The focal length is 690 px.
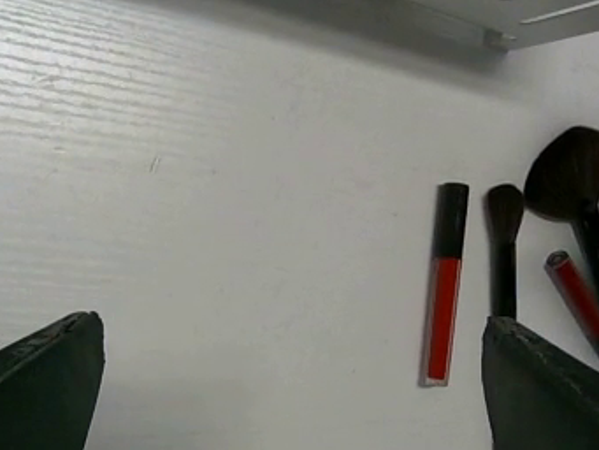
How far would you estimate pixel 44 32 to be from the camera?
0.826 ft

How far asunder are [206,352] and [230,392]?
0.022 meters

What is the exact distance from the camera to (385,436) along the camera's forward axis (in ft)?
1.122

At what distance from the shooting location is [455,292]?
0.351 meters

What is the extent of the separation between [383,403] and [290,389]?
5.6 cm

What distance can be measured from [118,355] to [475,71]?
0.762ft

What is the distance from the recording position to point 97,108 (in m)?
0.263

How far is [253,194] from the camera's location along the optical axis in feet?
0.981

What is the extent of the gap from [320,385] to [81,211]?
136mm

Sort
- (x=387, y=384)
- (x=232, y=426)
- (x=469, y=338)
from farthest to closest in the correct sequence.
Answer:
(x=469, y=338)
(x=387, y=384)
(x=232, y=426)

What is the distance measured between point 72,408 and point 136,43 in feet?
0.570

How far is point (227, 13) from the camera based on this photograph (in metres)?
0.290

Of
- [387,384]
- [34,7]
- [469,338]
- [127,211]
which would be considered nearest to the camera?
[34,7]

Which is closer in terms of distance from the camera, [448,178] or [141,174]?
[141,174]

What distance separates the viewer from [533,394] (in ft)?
0.365

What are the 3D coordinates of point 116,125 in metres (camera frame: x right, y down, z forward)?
(-0.070, -0.038, 0.267)

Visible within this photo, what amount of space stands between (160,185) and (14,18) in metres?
0.079

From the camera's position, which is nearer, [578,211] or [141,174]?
[141,174]

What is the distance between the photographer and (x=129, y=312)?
0.271 metres

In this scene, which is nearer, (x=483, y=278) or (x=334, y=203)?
(x=334, y=203)

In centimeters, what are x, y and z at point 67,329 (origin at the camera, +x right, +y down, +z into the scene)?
(-4.5, 2.0, 13.3)

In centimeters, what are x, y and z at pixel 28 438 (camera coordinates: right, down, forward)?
(-4.5, 3.6, 11.4)

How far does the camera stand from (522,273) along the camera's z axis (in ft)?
1.285
